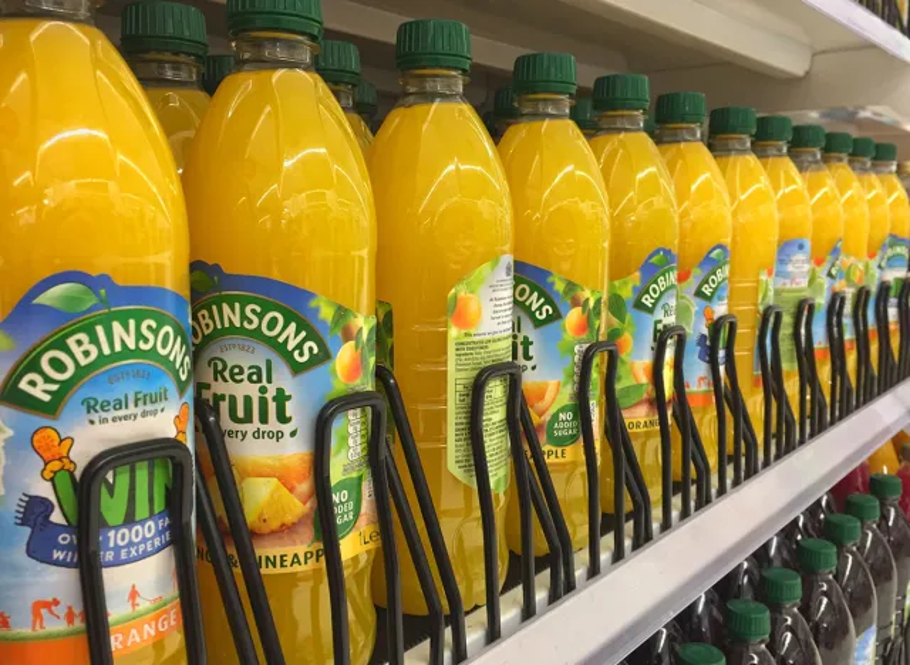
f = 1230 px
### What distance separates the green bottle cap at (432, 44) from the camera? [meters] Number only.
0.588

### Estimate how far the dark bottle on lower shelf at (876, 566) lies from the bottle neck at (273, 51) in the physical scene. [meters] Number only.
0.868

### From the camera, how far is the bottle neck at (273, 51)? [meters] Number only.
0.542

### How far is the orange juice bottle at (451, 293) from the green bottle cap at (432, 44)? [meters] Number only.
0.120

